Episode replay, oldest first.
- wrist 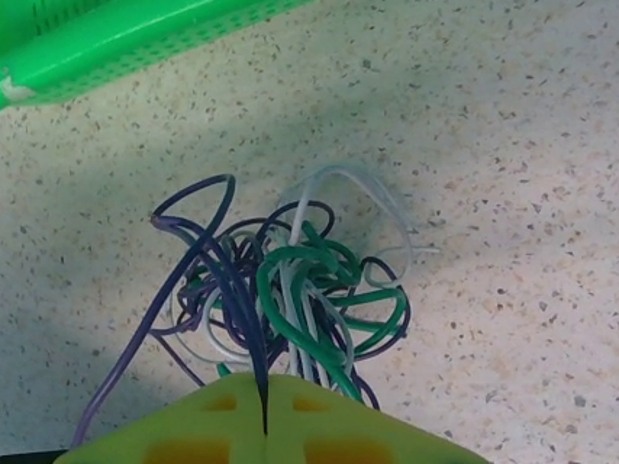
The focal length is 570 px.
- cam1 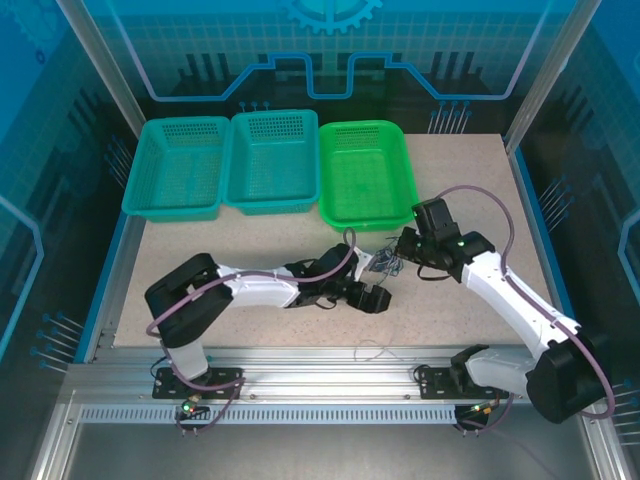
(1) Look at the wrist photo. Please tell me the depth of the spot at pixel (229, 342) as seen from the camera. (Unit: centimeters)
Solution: 24.5 cm
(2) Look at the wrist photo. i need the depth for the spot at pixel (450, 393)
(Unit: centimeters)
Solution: 21.9 cm
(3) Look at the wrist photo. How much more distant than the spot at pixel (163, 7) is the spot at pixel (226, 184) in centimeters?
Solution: 10.0 cm
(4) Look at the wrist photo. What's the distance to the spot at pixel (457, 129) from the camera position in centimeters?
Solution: 21.5 cm
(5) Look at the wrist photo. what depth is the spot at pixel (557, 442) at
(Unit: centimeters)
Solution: 20.9 cm
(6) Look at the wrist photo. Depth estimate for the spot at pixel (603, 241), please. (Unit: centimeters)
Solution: 20.3 cm
